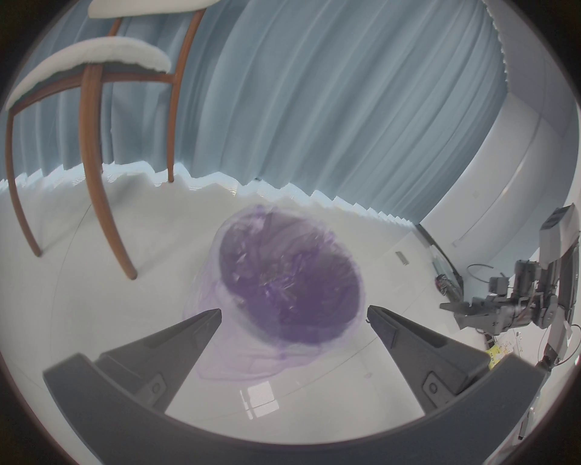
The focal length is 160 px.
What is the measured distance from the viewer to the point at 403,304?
2.029ft

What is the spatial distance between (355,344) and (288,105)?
34.92 inches

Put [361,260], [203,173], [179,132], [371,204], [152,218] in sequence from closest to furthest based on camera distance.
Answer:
[152,218] < [179,132] < [203,173] < [361,260] < [371,204]

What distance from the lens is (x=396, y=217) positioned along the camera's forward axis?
4.806ft

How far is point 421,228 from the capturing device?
6.149 ft

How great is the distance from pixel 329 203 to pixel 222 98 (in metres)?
0.802

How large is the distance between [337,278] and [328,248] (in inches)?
2.21

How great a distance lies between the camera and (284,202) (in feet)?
2.535

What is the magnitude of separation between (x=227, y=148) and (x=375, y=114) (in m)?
0.727

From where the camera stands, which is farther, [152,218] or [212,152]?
[212,152]

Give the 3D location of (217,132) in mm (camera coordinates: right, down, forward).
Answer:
(-275, -378, 497)

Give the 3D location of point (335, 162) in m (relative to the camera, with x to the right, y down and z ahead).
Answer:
(0.252, -0.393, 0.811)

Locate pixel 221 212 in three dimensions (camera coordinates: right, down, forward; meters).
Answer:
(-0.250, -0.075, 0.542)

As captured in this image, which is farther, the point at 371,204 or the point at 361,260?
the point at 371,204

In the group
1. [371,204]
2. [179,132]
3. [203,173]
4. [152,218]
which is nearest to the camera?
[152,218]

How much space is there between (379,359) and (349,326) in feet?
1.402

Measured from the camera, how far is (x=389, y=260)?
2.750 feet

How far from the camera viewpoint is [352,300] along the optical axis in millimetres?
214

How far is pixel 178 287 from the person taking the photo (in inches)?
12.11

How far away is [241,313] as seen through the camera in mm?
126

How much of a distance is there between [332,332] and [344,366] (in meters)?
0.332

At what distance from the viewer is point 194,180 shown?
0.588 metres
